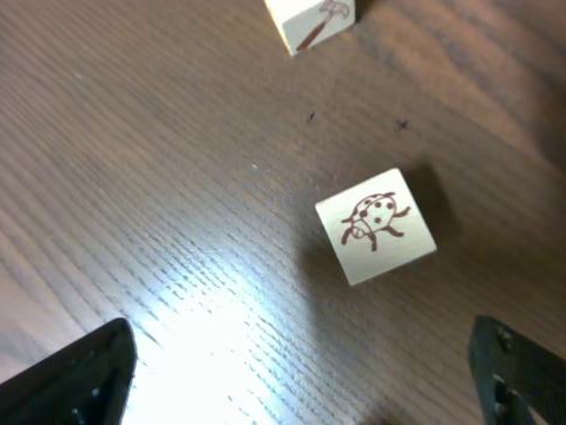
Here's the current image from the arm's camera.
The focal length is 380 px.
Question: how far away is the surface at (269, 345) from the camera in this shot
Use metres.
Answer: 0.161 m.

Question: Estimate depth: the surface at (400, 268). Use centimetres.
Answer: 15.2 cm.

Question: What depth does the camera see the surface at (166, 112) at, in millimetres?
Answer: 177 mm.

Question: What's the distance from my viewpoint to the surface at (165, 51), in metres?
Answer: 0.180 m.

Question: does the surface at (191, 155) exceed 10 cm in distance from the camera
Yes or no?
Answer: Yes.

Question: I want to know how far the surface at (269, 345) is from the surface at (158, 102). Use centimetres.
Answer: 12.0 cm.

